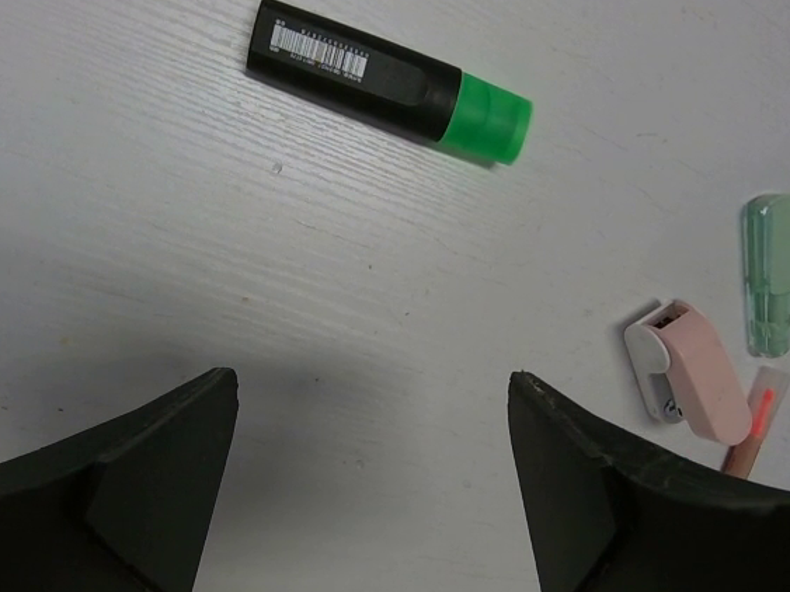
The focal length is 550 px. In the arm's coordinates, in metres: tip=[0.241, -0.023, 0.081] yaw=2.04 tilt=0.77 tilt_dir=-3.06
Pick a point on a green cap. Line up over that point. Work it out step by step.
Green cap: at (490, 118)
Where the gripper would land: (314, 331)
Error right in the image ~ 0.064 m
Error up in the image ~ 0.080 m
Image right, in the arm's axes = (cos(yaw), sin(yaw)) = (cos(2.04), sin(2.04)) = (-0.452, 0.892)
Image up, in the arm's axes = (-sin(yaw), cos(yaw)) = (-0.892, -0.452)
Move = error right * image right + error up * image up = 0.064 * (-0.452, 0.892) + 0.080 * (-0.892, -0.452) = (-0.100, 0.021) m
New position = tip + move = (0.241, -0.023) + (-0.100, 0.021) = (0.141, -0.002) m
Length of the move = sqrt((-0.100)**2 + 0.021**2) = 0.102 m
Lined up before the move (within 0.02 m)? 0.102 >= 0.02, so no
